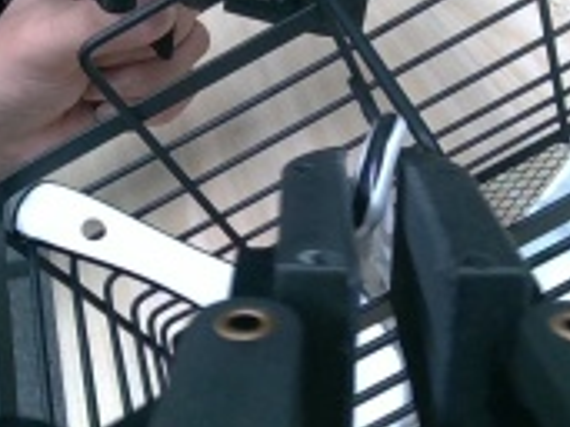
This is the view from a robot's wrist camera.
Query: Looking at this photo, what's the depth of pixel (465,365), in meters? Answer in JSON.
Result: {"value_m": 0.075}
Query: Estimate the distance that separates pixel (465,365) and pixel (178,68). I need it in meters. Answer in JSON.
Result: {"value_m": 0.196}
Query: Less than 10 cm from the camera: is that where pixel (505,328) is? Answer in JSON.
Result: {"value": true}
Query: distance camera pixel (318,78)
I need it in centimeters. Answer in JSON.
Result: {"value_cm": 34.6}
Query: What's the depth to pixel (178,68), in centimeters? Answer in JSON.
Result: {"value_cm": 25.1}
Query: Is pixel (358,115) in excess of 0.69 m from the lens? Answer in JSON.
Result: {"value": false}
